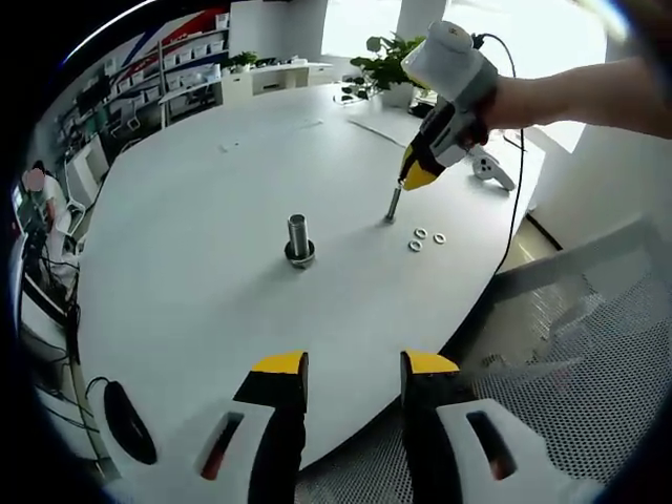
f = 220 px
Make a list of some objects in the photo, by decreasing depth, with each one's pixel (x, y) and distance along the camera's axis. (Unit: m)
1. green potted plant: [383, 72]; 0.649 m
2. white game controller: [485, 166]; 0.452 m
3. large metal bolt: [299, 250]; 0.245 m

